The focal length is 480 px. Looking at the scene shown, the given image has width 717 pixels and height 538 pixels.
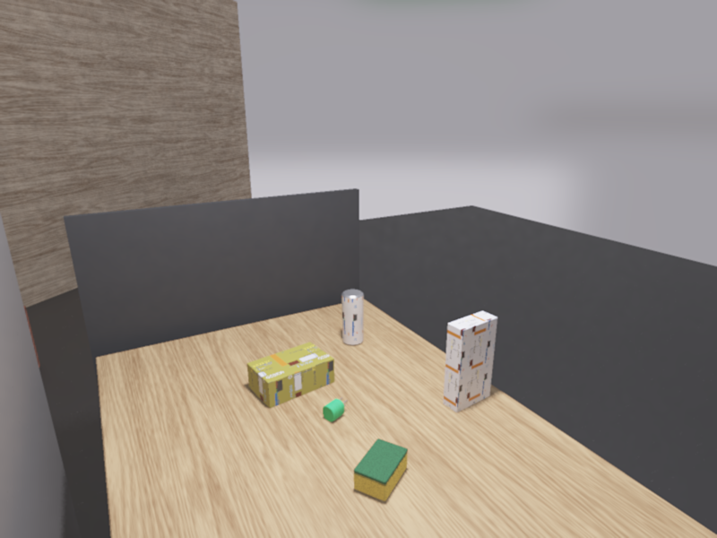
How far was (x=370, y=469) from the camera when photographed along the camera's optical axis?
739mm

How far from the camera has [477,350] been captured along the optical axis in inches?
36.28

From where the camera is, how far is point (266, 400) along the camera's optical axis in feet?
3.141

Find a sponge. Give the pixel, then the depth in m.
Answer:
(380,469), 0.739 m

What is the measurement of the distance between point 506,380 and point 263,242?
1.749m

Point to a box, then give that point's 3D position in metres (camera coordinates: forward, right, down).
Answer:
(469, 360), at (0.915, 0.212, 0.176)

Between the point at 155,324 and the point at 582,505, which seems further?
the point at 155,324

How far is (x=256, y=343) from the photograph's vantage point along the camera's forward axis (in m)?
1.211

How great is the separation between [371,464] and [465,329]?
29.6cm

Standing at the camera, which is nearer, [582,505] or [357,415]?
[582,505]

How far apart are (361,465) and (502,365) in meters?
2.124

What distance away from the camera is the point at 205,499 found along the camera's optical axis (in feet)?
2.402

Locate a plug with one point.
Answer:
(333, 410)

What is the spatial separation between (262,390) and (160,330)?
44.0 centimetres

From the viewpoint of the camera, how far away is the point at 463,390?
3.053 ft

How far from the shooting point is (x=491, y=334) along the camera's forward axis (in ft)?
3.072

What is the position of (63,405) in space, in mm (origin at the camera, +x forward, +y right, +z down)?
(2346, -1448, 670)

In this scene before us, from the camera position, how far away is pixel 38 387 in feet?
3.434

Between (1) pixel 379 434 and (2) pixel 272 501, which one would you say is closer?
(2) pixel 272 501

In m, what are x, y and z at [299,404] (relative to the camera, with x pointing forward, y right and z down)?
(0.964, -0.118, 0.274)
